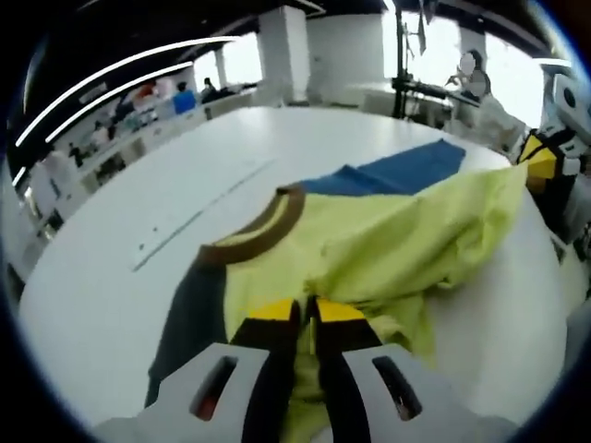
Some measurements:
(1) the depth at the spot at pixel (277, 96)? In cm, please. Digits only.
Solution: 222.5
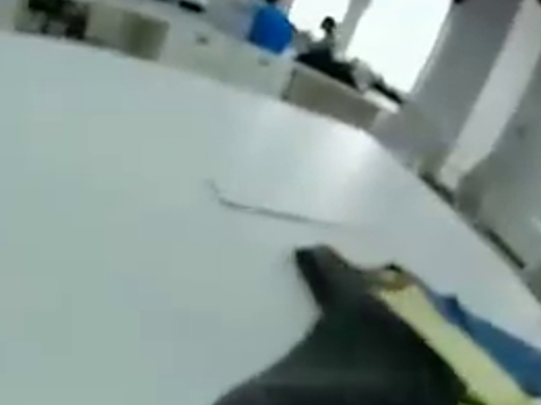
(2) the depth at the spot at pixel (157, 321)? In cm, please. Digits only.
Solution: 28.0
